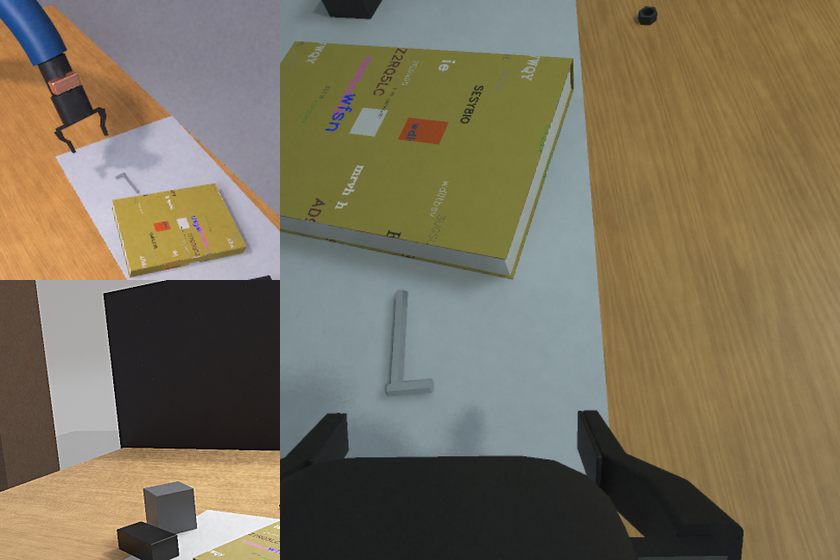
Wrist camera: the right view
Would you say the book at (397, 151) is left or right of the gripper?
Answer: left
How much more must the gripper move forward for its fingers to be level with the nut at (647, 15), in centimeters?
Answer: 24.5 centimeters
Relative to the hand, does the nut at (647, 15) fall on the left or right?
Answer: right
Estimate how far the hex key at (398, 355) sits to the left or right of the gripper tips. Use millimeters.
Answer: left by 46 millimeters
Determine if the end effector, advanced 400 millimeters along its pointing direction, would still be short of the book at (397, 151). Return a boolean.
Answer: false
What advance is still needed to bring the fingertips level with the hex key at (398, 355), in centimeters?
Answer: 12.1 centimeters
